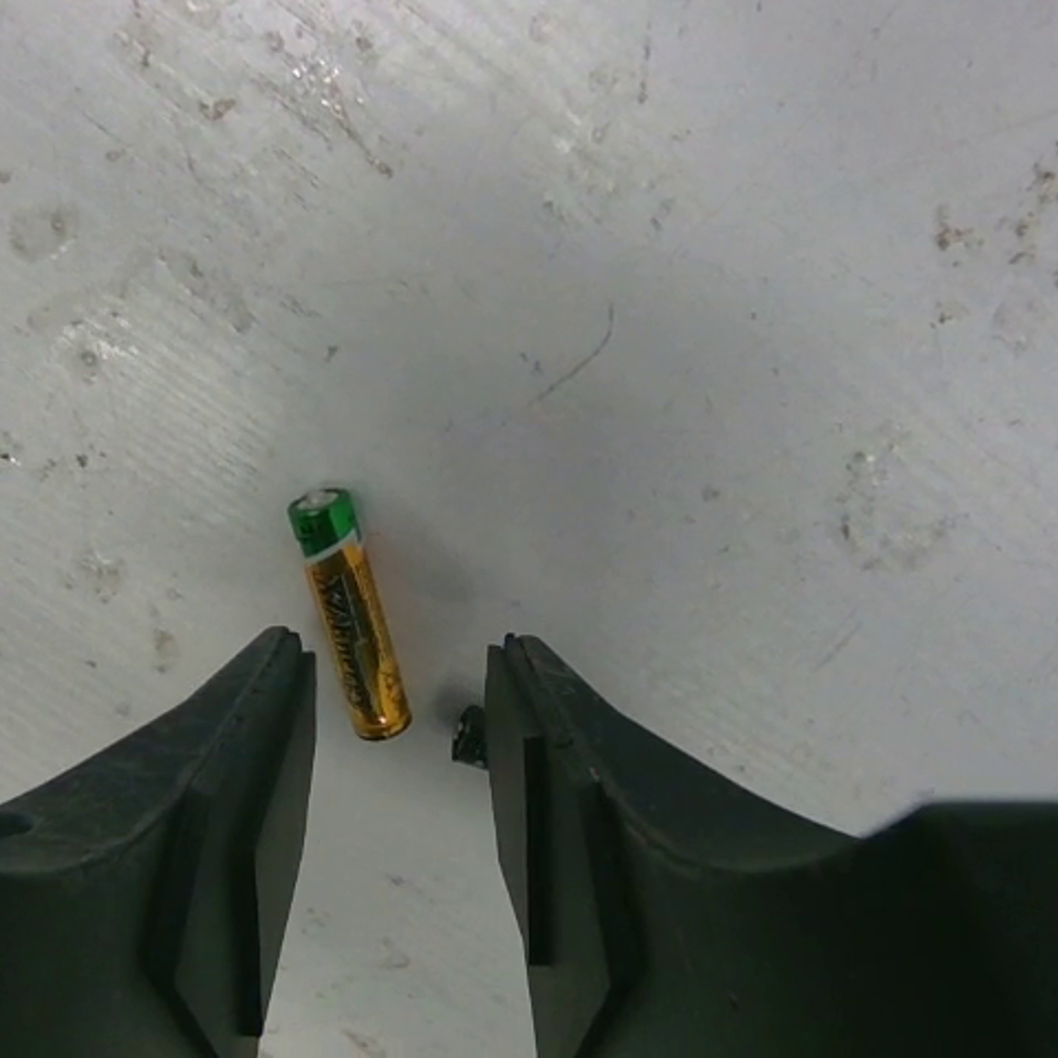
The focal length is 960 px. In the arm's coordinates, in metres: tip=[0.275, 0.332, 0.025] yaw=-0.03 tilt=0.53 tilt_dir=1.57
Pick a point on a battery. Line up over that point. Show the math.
Battery: at (322, 516)
Spot straight below the gripper: (399, 607)
Gap right in the picture: about -0.013 m
Gap up in the picture: about 0.019 m
Picture right, in the arm's axes = (cos(yaw), sin(yaw)) = (cos(-0.03), sin(-0.03)) = (1.000, -0.030)
Picture up, in the arm's axes = (-sin(yaw), cos(yaw)) = (0.030, 1.000)
Move = gap right * picture right + gap up * picture up = -0.013 * (1.000, -0.030) + 0.019 * (0.030, 1.000) = (-0.012, 0.019) m
Target = tip + move = (0.275, 0.332) + (-0.012, 0.019) = (0.263, 0.351) m
Length of the move = sqrt((-0.012)^2 + 0.019^2) = 0.022 m
Lined up to begin with (within 0.02 m)? 0.022 >= 0.02, so no
